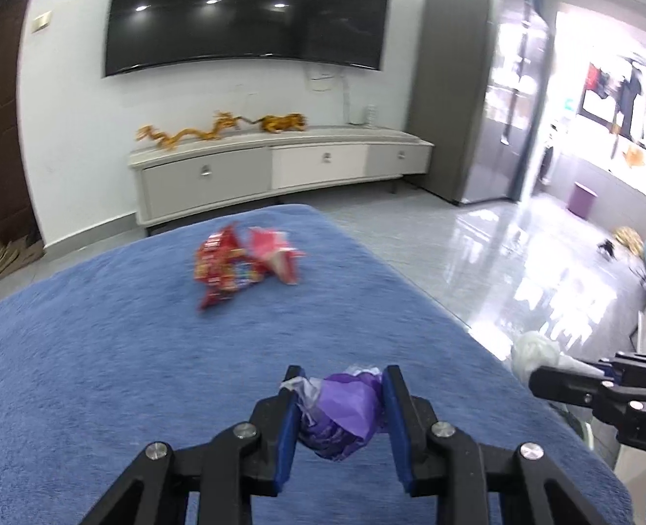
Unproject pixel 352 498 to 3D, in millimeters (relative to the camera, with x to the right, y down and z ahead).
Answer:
(15, 141, 140)

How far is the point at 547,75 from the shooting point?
1644 millimetres

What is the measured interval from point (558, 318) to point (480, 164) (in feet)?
3.924

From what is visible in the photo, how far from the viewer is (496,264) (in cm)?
132.8

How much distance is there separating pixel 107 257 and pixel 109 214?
1253mm

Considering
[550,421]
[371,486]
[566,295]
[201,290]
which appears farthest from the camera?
[566,295]

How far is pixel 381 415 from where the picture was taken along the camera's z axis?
0.316ft

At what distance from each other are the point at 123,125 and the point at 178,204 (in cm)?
52.3

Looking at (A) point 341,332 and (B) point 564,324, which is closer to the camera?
(A) point 341,332

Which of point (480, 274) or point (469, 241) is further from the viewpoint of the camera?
point (469, 241)

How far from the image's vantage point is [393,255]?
1.291 m

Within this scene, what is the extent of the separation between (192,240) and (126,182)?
1247mm

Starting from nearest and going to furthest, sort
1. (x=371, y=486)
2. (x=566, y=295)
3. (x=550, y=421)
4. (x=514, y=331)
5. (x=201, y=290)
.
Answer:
(x=371, y=486) → (x=550, y=421) → (x=201, y=290) → (x=514, y=331) → (x=566, y=295)

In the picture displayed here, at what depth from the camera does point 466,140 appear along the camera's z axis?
1.691 meters

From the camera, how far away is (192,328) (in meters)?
0.249

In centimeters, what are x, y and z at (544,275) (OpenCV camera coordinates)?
(119.1, 3.6, 130.2)

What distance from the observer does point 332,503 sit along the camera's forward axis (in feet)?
0.449

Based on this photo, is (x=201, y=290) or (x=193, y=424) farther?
(x=201, y=290)

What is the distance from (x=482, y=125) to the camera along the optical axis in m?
1.585

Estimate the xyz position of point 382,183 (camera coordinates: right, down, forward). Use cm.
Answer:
(42.4, -57.9, 211.1)

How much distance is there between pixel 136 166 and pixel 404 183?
5.946 feet

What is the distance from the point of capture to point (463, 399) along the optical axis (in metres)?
0.201

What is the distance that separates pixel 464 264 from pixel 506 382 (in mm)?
1187
